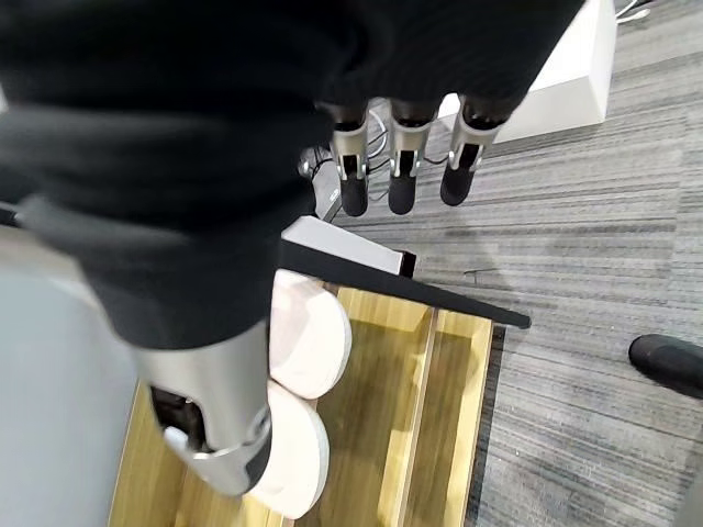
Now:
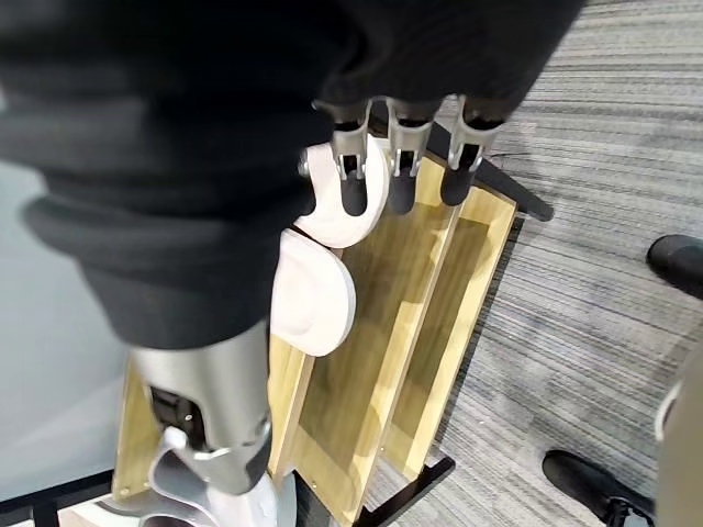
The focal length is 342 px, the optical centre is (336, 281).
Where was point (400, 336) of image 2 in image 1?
[393, 471]
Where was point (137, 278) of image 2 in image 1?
on the gripper
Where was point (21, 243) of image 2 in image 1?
[15, 403]
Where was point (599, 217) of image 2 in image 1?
[574, 322]
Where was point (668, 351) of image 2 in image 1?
[680, 458]
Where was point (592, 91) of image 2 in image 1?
[538, 214]
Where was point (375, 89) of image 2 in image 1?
on the gripper
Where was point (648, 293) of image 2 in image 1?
[642, 395]
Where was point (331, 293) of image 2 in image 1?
[308, 439]
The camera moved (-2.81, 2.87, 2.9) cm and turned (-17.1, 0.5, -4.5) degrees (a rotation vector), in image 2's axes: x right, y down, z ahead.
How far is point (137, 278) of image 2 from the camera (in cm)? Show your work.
Match in image 1: it moves with the camera, so can't triangulate
Estimated depth ~ 4.9 cm
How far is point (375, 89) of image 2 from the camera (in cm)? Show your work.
Match in image 1: it moves with the camera, so can't triangulate
Estimated depth ~ 6.6 cm
